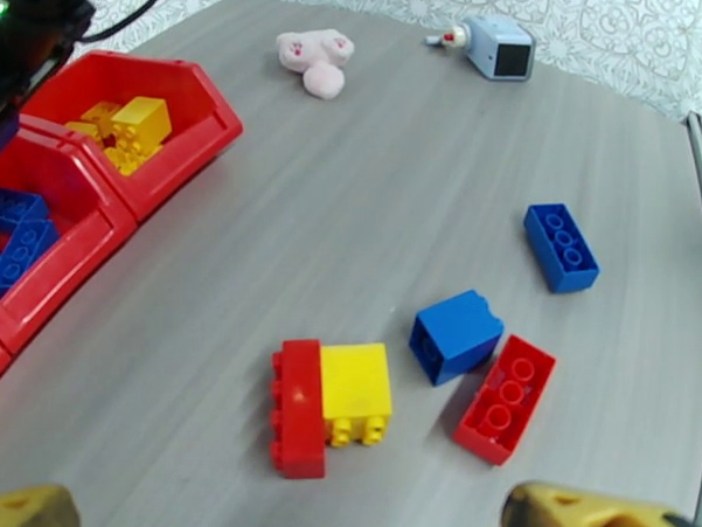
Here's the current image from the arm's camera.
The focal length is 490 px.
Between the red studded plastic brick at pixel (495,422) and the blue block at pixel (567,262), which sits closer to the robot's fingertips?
the red studded plastic brick
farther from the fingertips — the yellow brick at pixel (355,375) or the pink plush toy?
the pink plush toy
